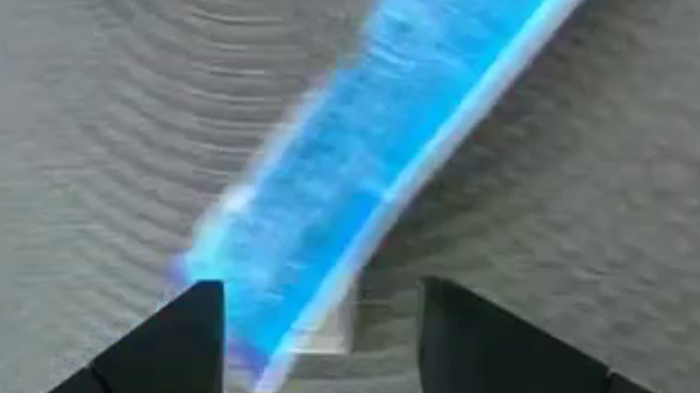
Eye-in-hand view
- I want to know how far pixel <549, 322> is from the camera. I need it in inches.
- ~5.3 in
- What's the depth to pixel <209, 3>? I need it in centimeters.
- ~15.4 cm
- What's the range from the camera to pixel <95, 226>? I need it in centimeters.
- ~16.4 cm
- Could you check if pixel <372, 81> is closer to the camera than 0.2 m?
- yes
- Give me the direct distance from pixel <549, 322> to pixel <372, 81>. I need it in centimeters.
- ~5.4 cm
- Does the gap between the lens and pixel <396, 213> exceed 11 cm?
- yes
